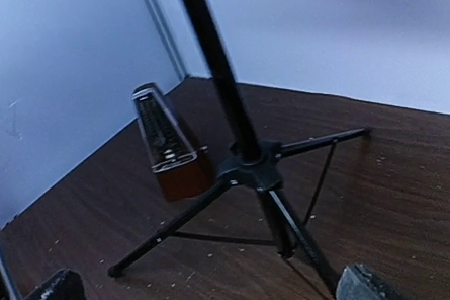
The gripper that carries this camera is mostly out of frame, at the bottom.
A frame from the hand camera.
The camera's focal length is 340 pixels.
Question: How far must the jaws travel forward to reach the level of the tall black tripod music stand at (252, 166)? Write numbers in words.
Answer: Eight inches.

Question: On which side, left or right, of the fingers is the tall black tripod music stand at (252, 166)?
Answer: Right.

